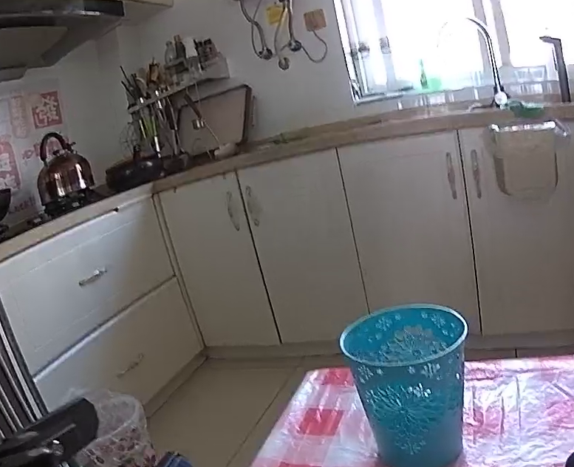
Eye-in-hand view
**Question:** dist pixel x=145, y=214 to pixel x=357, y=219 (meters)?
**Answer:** Approx. 0.804 meters.

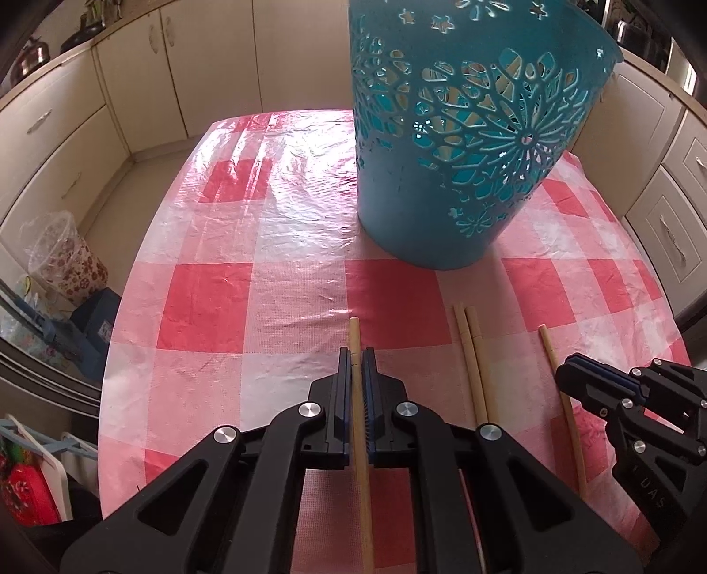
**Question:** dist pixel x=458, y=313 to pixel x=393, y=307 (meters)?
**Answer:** Approx. 0.039 meters.

